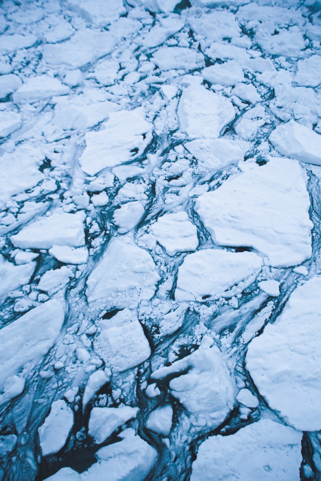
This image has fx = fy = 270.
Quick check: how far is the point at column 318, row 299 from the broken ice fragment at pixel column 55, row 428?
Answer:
5.92 m
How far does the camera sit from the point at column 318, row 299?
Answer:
6.08 m
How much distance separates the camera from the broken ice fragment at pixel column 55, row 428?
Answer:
4.83 m
